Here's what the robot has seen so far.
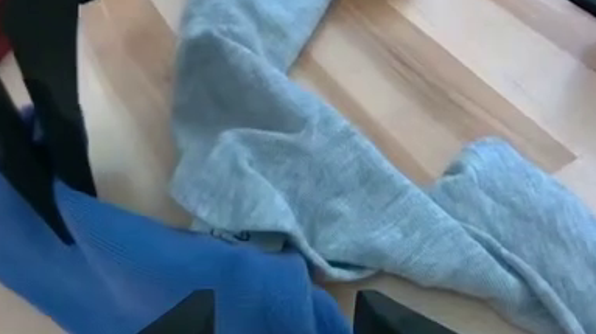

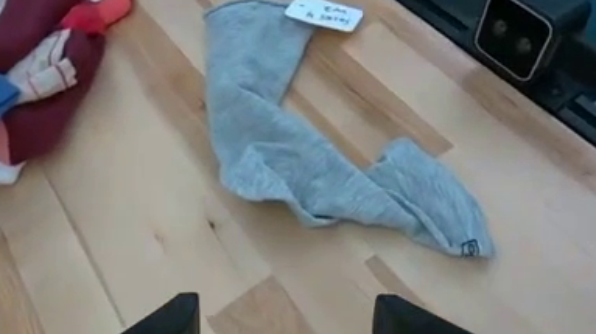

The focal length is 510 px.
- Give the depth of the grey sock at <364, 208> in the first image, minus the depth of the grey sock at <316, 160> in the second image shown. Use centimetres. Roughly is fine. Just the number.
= -13
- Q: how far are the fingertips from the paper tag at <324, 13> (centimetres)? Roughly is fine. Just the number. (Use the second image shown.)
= 30
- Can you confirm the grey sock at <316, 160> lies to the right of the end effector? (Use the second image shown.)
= Yes.
